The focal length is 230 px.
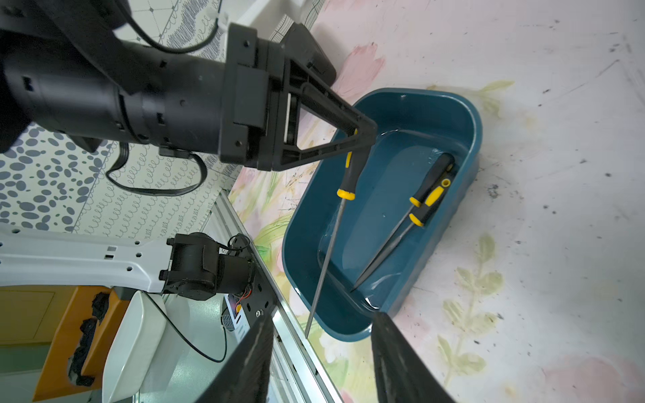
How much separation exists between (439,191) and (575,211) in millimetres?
98

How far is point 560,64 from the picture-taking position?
0.215 metres

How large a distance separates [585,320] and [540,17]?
27.4 centimetres

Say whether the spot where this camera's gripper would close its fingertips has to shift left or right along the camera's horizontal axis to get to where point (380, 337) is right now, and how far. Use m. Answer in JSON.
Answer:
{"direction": "right", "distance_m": 0.021}

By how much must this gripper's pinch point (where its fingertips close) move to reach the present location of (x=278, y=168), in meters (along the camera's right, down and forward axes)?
(-0.026, -0.067, 0.046)

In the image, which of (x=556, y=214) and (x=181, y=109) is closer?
(x=181, y=109)

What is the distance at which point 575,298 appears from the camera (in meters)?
0.168

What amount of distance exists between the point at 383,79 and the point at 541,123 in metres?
0.217

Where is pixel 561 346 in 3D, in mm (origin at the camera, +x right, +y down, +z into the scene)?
(178, 102, 166)

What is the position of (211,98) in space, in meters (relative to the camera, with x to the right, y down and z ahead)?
(-0.061, -0.052, 0.129)

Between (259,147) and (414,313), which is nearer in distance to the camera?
(259,147)

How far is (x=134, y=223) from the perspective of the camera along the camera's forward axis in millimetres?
578

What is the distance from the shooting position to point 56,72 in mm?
113

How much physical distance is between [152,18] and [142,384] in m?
0.832

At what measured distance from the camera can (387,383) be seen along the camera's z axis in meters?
0.074

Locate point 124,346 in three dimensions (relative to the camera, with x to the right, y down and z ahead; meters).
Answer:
(-0.547, 0.392, 0.633)

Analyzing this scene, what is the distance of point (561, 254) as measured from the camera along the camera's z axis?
179 millimetres

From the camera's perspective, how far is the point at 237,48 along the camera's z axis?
0.111 m

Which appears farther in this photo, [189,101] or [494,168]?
[494,168]

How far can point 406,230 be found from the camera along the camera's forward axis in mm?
258

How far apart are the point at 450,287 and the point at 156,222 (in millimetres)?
687

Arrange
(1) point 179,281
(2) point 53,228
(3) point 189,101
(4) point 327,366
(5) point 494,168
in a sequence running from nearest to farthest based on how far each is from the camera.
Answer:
(3) point 189,101 < (5) point 494,168 < (4) point 327,366 < (1) point 179,281 < (2) point 53,228

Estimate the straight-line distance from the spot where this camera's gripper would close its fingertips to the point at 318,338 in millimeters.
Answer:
244

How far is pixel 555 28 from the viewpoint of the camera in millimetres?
225

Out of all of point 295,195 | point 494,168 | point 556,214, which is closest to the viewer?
point 556,214

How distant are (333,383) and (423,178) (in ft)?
0.832

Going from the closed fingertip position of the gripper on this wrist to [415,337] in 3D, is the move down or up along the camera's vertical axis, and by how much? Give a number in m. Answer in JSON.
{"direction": "down", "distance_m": 0.082}
